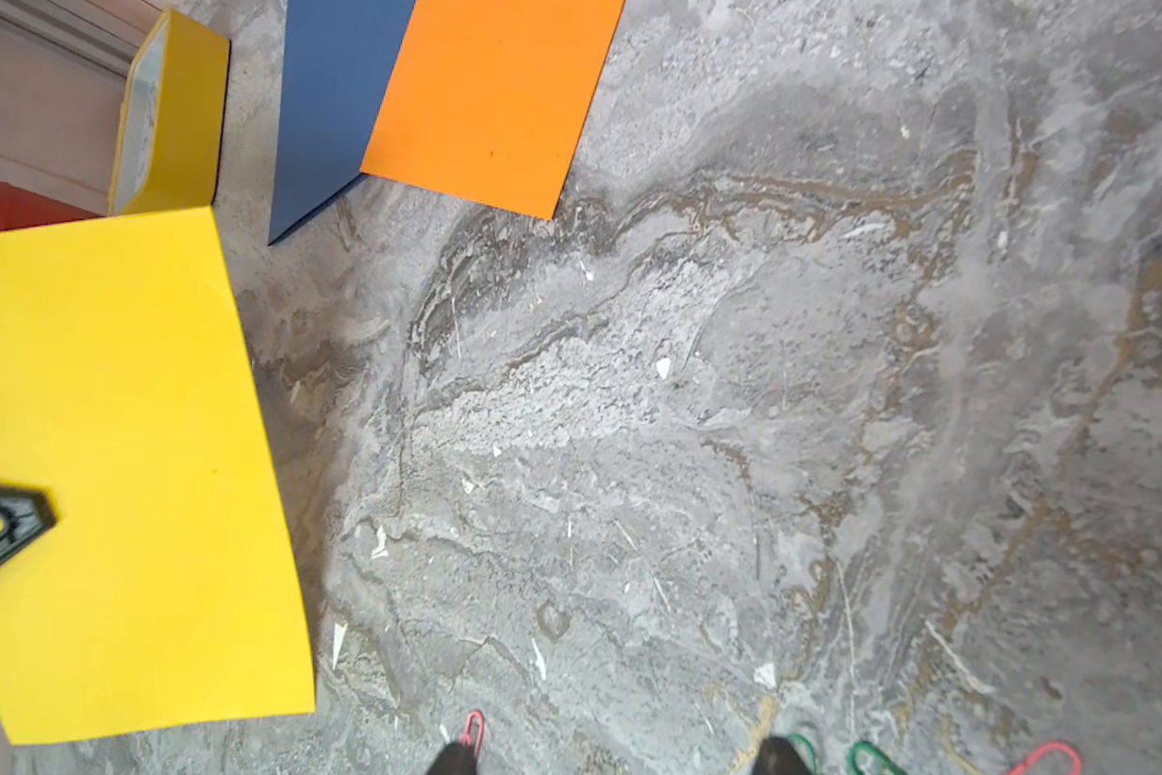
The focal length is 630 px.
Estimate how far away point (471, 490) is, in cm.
24.7
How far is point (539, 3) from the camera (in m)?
0.264
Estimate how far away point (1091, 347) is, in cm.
13.2
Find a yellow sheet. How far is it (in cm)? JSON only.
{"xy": [48, 356], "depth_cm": 24.7}
